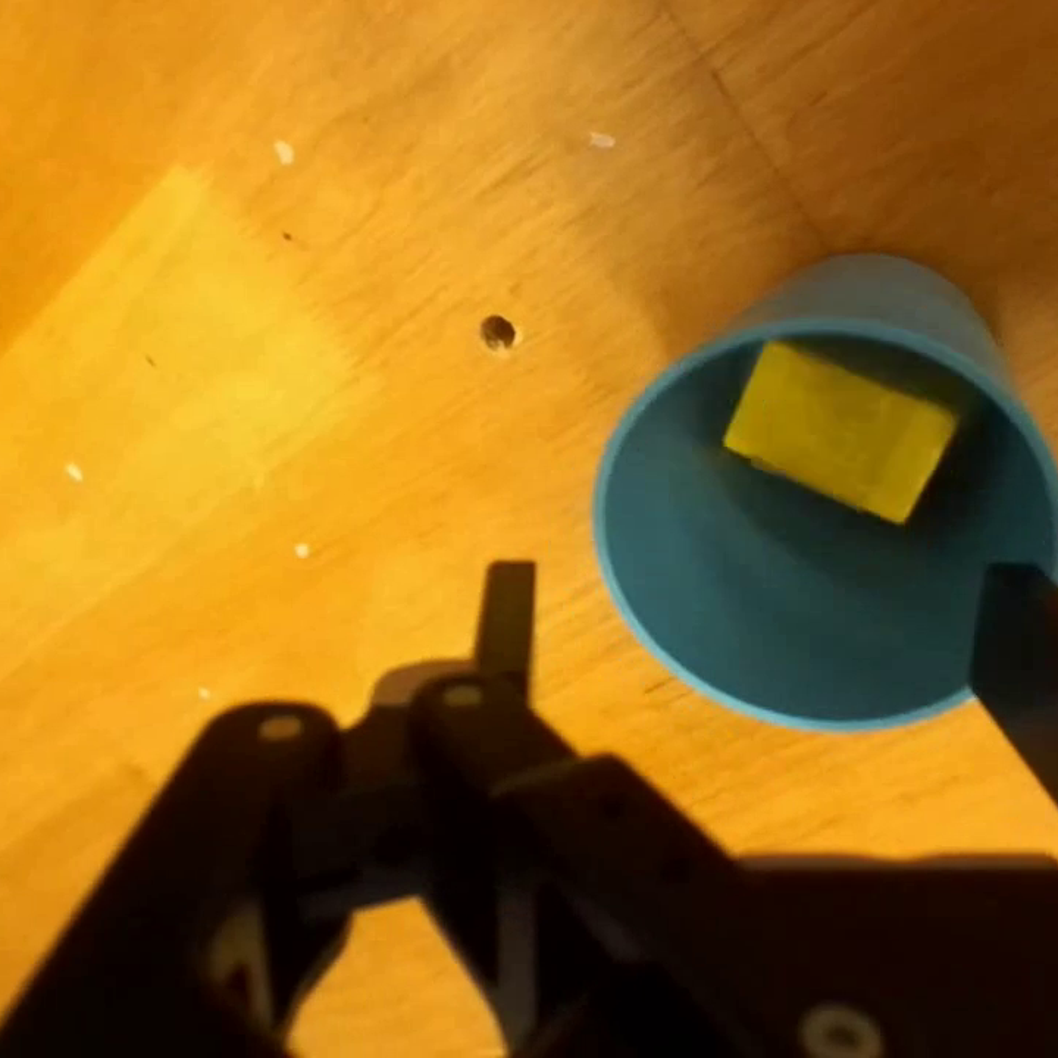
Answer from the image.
Is the yellow block at x=842, y=431 too wide for gripper fingers that max out at 4 cm? Reply YES or NO.
Answer: NO.
With the yellow block at x=842, y=431 as the fixed target, is the blue cup moved down or up in the image?
Answer: Up.
